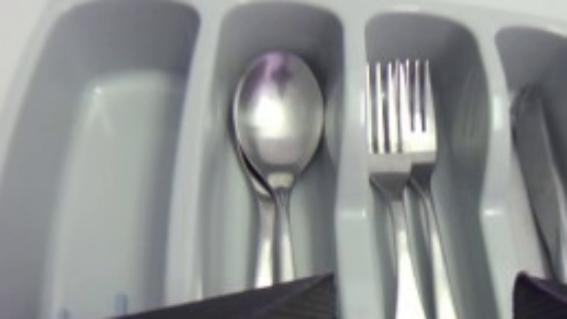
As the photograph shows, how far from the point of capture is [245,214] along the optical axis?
0.753ft

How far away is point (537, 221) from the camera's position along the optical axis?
0.747ft

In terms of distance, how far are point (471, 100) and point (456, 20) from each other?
0.132ft

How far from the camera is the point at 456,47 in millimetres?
233

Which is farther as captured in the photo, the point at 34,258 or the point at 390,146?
the point at 390,146

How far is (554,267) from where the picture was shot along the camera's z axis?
0.214 meters

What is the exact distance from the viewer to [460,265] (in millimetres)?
212

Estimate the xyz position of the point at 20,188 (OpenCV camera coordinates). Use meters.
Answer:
(-0.113, 0.012, 0.191)

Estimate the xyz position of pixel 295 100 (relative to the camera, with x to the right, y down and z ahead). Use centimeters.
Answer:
(0.5, -2.8, 23.6)

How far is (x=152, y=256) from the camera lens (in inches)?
8.54

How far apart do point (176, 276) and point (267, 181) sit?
0.082 m

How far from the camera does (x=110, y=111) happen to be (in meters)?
0.257

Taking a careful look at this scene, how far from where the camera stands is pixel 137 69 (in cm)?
26.0

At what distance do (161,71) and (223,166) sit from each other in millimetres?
68

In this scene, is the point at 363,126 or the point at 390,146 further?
the point at 390,146

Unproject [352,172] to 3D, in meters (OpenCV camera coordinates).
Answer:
(0.029, 0.005, 0.206)

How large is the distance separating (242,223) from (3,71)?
7.19 inches

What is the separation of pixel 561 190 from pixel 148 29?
228 millimetres

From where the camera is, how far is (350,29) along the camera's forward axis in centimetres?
21.8

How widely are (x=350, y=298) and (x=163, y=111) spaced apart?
136mm
